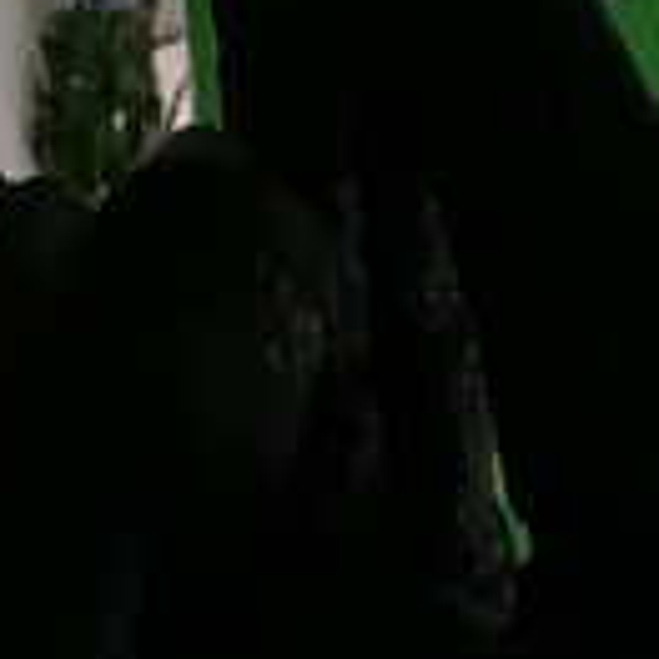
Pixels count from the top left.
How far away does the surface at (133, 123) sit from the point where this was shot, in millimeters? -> 2749 mm.
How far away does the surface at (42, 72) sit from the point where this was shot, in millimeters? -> 2694 mm.
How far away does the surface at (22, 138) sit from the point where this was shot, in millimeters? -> 2603 mm.
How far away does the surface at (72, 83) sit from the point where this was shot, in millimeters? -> 2620 mm.
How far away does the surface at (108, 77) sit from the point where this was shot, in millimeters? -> 2635 mm.
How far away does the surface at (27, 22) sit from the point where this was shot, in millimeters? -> 2605 mm.
